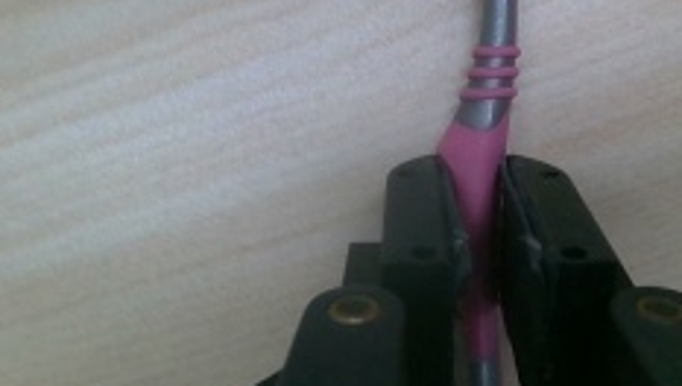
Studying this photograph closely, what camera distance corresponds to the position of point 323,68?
114mm

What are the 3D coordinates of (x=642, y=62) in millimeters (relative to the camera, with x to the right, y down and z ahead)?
(55, -24, 109)

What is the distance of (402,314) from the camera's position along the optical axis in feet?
0.227

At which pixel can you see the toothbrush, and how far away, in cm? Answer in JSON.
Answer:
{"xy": [493, 39], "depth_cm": 10.6}

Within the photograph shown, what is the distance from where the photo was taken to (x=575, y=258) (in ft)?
0.241

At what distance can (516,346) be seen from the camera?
3.30 inches

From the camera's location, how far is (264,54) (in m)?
0.114

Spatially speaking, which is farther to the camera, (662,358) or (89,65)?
(89,65)

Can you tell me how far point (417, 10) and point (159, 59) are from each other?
4.7 centimetres

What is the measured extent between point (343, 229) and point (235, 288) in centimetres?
2.2

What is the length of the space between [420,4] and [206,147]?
46 millimetres

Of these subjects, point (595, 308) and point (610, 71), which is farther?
point (610, 71)

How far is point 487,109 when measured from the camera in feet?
0.302

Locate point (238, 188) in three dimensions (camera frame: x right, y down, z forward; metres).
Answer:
(-0.018, -0.001, 0.115)

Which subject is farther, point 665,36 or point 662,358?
point 665,36

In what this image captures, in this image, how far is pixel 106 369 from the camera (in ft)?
0.386

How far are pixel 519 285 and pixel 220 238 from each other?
56 mm

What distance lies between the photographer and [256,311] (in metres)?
0.116
